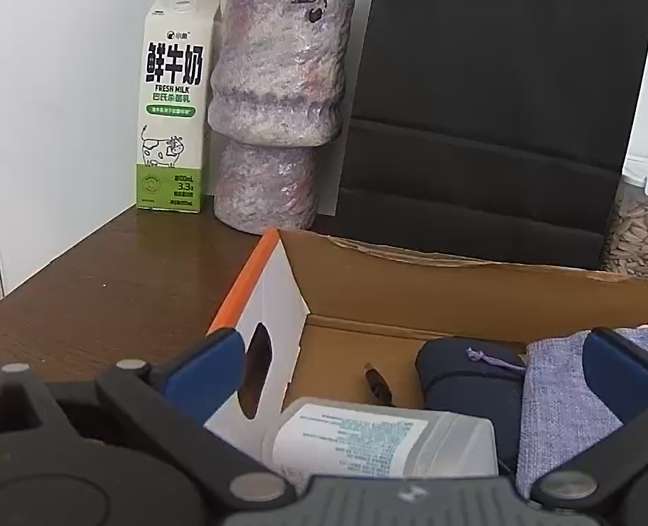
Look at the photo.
Q: Find out if the black paper bag near [505, 96] is farther than 20 cm from the camera
Return a boolean.
A: True
Q: How far away from the viewer does the navy pouch near [470, 390] sit? No need to be exact. Use a full sentence.
A: Seen from the camera, the navy pouch near [470, 390] lies at a depth of 26 cm.
Q: How much distance separates the camera from the milk carton near [175, 103]? No need to be exact. Use a full sentence.
A: By my estimate, the milk carton near [175, 103] is 50 cm from the camera.
Q: Kindly provide the distance between the purple pouch near [562, 401] and the navy pouch near [470, 390]. No need to be exact. Use a full sentence.
A: The direct distance between the purple pouch near [562, 401] and the navy pouch near [470, 390] works out to 5 cm.
Q: Let me know the depth of the cardboard box near [491, 277]. No need to be exact. Use a full sentence.
A: The camera sees the cardboard box near [491, 277] at a depth of 35 cm.
Q: the depth at the purple pouch near [562, 401]? No need to be exact. Use a full sentence.
A: The distance from the camera to the purple pouch near [562, 401] is 24 cm.
